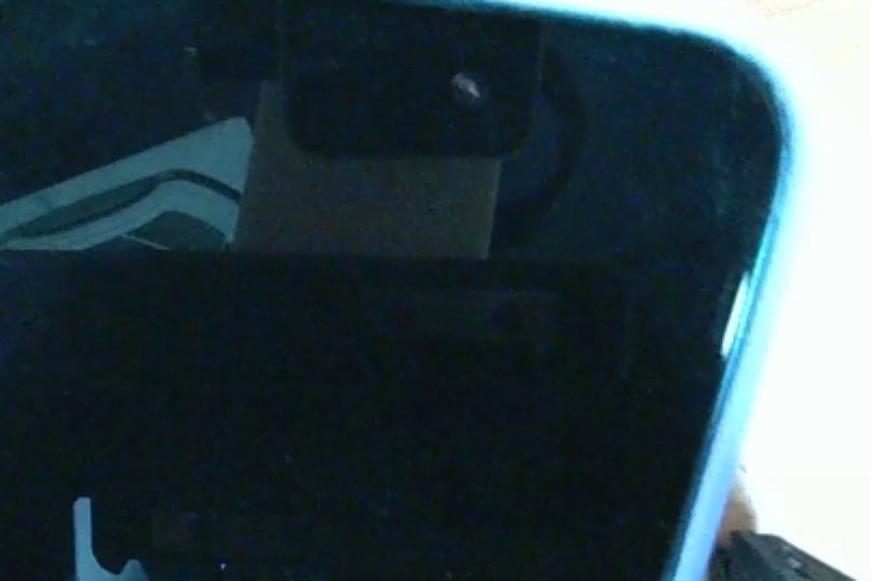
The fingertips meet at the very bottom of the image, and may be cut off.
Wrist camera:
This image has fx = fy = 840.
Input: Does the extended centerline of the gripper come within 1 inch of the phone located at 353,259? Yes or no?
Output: No.
